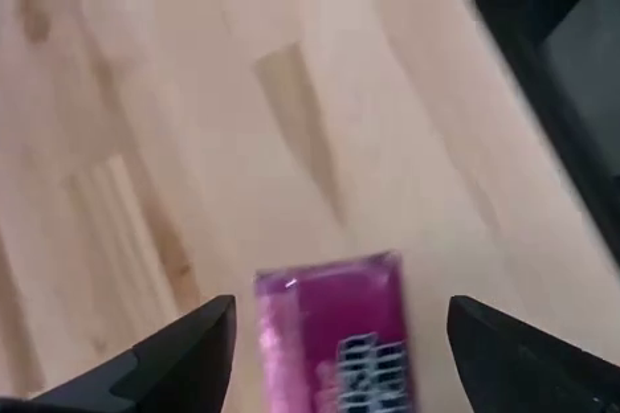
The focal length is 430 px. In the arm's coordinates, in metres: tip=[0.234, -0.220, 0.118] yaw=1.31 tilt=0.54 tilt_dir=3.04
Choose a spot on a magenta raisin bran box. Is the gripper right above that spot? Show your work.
Magenta raisin bran box: at (339, 388)
Spot straight below the gripper: (348, 317)
Gap right in the image ≈ -0.002 m
Gap up in the image ≈ -0.019 m
Image right, in the arm's axes = (cos(yaw), sin(yaw)) = (cos(1.31), sin(1.31)) = (0.258, 0.966)
Image up, in the arm's axes = (-sin(yaw), cos(yaw)) = (-0.966, 0.258)
Move = gap right · image right + gap up · image up = -0.002 · (0.258, 0.966) + (-0.019) · (-0.966, 0.258) = (0.018, -0.007) m
Target = tip + move = (0.234, -0.220) + (0.018, -0.007) = (0.252, -0.227) m
Distance to move = √(0.018² + (-0.007)²) = 0.019 m
Lined up (within 0.02 m)? 0.019 < 0.02, so yes
